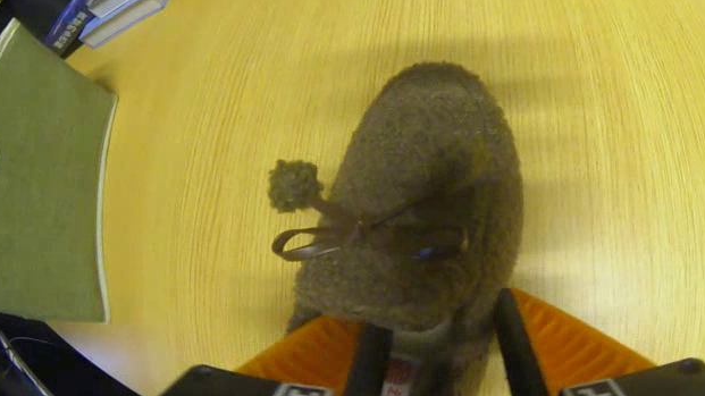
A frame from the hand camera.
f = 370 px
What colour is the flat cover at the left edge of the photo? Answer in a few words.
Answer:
Dull green
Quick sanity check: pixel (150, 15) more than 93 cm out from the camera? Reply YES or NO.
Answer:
NO
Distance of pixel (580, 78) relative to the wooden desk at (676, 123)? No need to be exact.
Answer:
Around 7 cm, point to point.
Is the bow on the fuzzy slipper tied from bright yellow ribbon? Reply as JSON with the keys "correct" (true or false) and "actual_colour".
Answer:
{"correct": false, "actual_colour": "dark brown"}
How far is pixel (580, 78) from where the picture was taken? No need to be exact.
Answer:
Its depth is about 18 cm.
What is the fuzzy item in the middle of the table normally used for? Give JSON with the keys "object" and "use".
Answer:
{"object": "slipper", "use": "worn on the foot indoors to keep it warm and comfortable"}
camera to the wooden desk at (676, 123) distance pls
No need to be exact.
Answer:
The depth is 15 cm.
